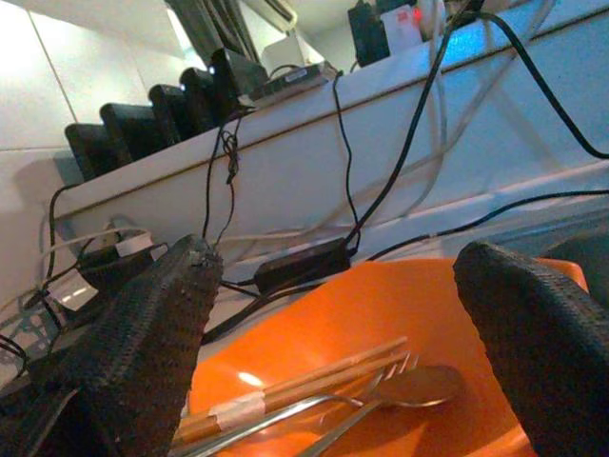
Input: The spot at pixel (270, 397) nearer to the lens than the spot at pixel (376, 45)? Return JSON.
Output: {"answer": true}
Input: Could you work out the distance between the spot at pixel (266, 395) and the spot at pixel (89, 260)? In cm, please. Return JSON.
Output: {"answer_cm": 46.0}
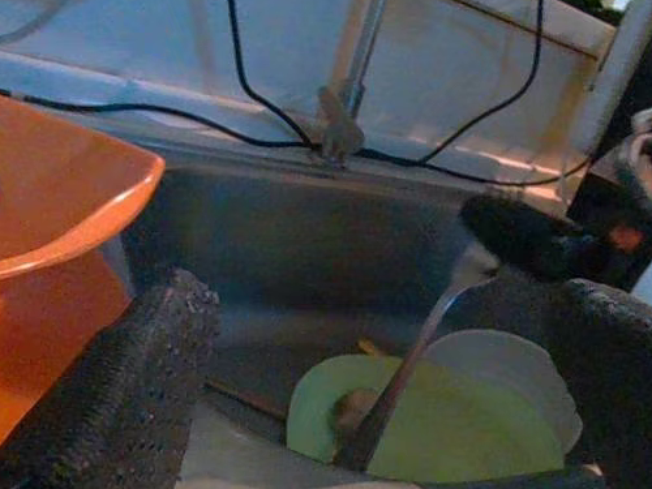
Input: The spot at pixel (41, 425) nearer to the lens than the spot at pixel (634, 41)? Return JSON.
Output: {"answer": true}
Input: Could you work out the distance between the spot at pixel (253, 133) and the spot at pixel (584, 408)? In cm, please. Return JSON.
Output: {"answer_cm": 48.9}
